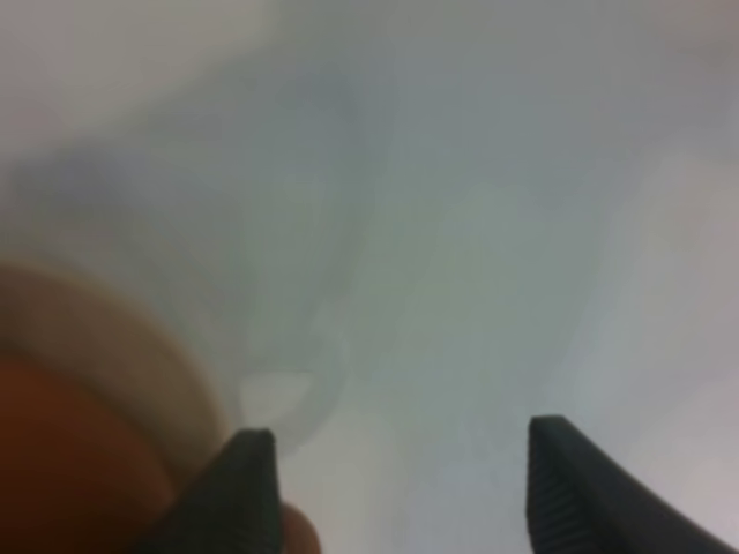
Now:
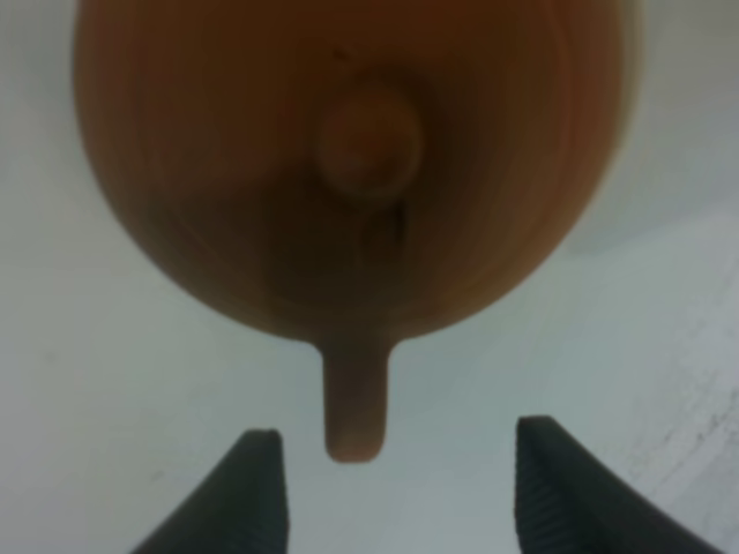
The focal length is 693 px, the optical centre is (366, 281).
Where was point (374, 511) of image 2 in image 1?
out of view
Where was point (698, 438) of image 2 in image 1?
out of view
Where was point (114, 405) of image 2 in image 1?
out of view
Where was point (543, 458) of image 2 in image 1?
on the gripper
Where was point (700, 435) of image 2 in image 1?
out of view
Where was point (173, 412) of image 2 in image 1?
out of view
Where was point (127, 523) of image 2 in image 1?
out of view
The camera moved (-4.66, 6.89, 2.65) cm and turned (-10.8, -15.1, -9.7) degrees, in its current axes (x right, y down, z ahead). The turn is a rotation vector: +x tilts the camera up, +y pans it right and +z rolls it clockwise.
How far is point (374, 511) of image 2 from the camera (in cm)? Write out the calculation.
Match in image 1: out of view, so can't triangulate
Depth by eye ≈ 20.6 cm
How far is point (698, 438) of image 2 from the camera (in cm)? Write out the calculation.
Match in image 1: out of view, so can't triangulate
Depth by eye ≈ 19.5 cm
